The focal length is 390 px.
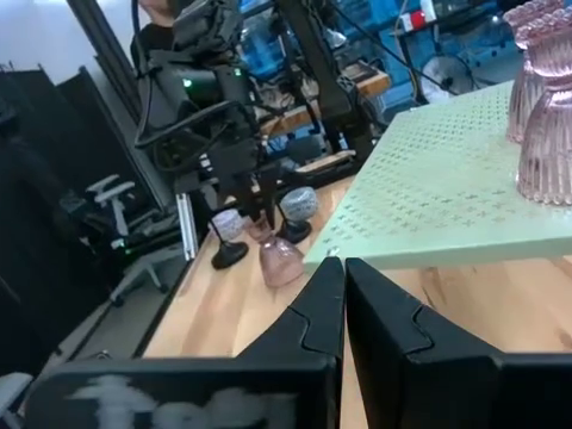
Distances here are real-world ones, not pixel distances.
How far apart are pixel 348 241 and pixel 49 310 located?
9.640ft

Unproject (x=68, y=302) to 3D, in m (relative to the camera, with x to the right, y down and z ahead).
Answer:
(-1.497, 0.605, 2.796)

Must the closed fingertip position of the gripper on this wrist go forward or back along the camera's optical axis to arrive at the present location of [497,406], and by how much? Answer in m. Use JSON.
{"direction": "back", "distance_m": 0.071}

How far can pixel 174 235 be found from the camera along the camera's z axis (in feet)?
2.866

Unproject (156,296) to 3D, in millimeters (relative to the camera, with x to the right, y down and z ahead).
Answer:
(-894, 568, 2786)

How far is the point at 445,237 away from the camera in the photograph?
22.1 cm

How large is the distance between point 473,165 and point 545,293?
5.47 inches

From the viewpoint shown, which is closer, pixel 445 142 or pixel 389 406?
pixel 389 406

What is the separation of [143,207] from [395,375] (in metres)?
3.181

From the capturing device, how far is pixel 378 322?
0.073 metres

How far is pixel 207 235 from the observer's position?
2.698 ft

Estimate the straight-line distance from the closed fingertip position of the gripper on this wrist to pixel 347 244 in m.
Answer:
0.156

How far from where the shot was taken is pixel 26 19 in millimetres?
2961

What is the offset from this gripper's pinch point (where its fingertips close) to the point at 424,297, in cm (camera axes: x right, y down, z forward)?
(12.2, 6.5, 27.6)

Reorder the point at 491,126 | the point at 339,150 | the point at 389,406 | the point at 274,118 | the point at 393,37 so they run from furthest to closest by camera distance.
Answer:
the point at 393,37 → the point at 274,118 → the point at 339,150 → the point at 491,126 → the point at 389,406

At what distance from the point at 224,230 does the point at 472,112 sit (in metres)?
0.478

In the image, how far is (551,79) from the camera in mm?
193

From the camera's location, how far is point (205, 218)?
81.7 cm

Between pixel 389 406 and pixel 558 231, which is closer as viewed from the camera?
pixel 389 406

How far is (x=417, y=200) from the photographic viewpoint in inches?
10.73

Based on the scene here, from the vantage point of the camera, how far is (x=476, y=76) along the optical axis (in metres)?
3.552

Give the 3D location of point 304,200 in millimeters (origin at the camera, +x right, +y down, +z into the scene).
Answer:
(33, -24, 667)

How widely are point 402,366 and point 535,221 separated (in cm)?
17.9

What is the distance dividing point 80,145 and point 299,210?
3.077 meters

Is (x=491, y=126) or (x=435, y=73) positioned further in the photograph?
(x=435, y=73)

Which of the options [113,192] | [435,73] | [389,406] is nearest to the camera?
[389,406]

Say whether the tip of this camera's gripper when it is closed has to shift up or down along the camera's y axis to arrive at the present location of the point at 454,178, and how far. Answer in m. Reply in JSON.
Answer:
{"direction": "up", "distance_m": 0.045}
